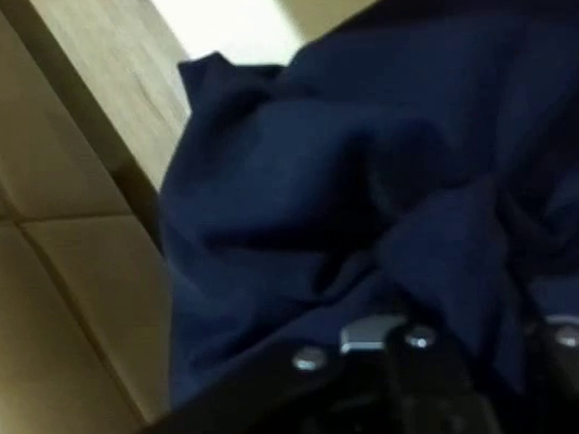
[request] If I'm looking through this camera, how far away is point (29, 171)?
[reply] 86.8 centimeters.
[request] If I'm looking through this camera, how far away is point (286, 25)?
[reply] 52.7 centimeters.
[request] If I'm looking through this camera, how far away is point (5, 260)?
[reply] 74.8 centimeters.
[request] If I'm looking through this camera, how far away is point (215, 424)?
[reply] 10.5 centimeters.
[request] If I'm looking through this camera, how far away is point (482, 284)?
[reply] 13.5 centimeters.
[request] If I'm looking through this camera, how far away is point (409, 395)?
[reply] 10.5 centimeters.
